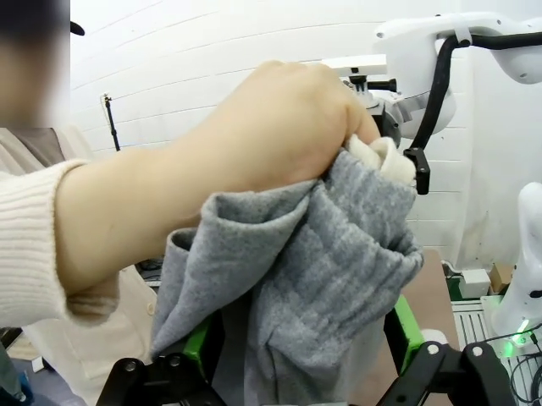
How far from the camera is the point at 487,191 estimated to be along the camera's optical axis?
150.0 centimetres

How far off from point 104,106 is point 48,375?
5.733ft

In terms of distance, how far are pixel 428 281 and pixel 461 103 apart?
3.935ft

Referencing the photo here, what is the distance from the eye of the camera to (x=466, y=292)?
1.37 m

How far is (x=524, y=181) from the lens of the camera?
1.38 m

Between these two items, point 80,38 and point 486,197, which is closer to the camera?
point 486,197

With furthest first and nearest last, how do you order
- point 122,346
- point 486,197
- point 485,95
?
point 486,197 → point 485,95 → point 122,346

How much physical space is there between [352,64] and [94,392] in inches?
27.63

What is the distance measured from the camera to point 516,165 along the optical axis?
4.491ft

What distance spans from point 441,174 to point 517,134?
0.56 meters

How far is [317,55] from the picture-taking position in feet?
5.03

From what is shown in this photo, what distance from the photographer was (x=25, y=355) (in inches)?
58.55

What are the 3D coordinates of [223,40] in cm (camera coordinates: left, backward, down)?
(26.9, -162.4, -98.9)

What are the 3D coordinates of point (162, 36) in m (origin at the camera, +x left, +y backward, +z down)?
(0.699, -1.704, -1.109)

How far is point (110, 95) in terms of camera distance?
198.0 centimetres

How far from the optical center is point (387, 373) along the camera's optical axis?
18.82 inches

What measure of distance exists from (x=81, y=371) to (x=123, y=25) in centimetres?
214.5

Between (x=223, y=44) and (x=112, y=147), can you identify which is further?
(x=112, y=147)

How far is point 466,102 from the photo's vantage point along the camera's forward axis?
1355 mm

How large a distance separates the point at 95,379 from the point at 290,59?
1674 millimetres

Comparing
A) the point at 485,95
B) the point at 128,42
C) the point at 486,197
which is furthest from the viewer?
the point at 128,42

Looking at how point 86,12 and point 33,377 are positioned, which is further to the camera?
point 86,12

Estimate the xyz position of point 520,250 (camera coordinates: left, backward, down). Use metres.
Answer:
(-0.606, -0.555, 0.107)
